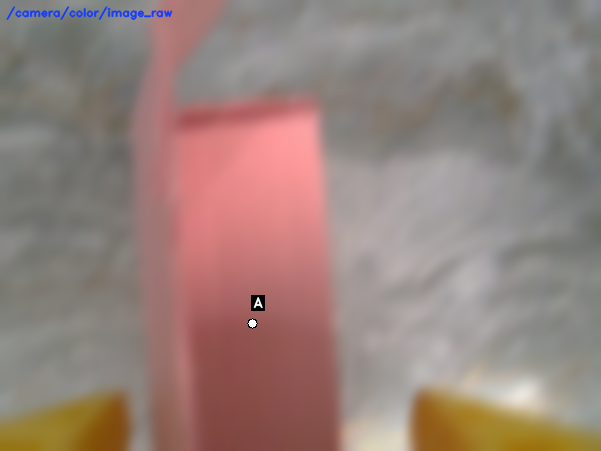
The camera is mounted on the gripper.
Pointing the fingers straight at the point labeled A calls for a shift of 0 centimeters left and 2 centimeters up.
